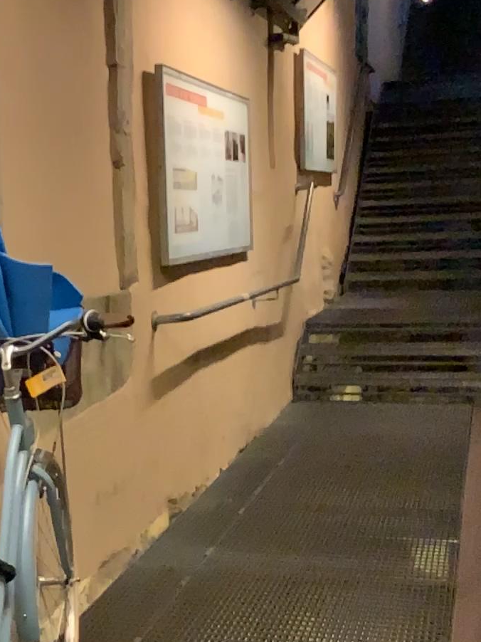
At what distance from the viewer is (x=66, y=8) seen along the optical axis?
4.34 meters

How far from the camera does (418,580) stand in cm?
396

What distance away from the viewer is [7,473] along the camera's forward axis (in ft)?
8.62

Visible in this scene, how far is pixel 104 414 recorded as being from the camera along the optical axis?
4.40 m

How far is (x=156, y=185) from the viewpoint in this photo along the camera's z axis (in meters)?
4.95

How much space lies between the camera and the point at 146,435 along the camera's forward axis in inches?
187

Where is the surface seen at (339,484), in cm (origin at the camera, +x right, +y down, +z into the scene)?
(42, 71, 496)

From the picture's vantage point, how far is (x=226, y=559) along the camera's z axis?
4.17m

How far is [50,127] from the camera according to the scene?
412 centimetres

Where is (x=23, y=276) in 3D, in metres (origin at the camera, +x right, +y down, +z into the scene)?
(-0.55, -0.11, 2.85)

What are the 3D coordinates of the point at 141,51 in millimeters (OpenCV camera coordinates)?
(-422, -1138, 4823)

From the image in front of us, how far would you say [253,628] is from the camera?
3.56m
